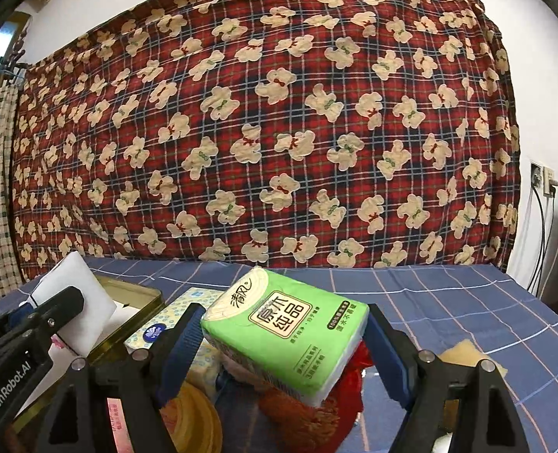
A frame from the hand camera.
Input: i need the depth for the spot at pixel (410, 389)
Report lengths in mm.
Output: 54 millimetres.
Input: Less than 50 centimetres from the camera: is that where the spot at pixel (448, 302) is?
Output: Yes.
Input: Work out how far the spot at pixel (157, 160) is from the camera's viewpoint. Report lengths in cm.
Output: 42.7 centimetres.
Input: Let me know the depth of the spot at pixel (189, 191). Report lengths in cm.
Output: 44.6 centimetres.
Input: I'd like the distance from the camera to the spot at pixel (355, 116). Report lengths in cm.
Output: 39.7 centimetres.
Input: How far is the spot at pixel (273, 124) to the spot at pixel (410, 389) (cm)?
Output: 43.0 centimetres.
